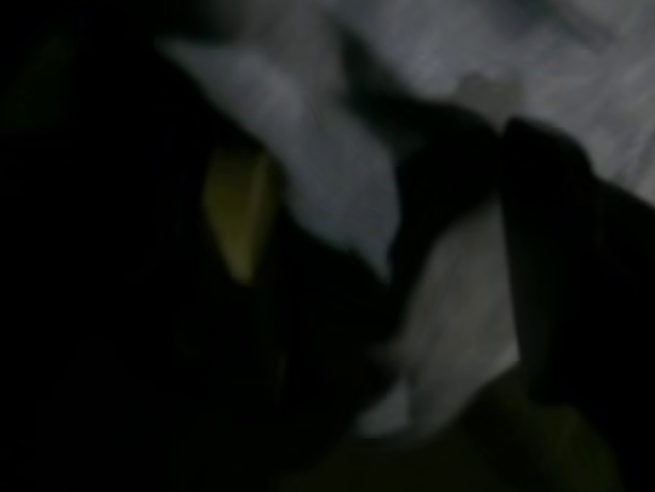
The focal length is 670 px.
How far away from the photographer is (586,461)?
19.4cm

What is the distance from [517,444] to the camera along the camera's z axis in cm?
18.1

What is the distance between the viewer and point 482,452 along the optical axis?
0.572ft

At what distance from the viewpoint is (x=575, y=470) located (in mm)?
194
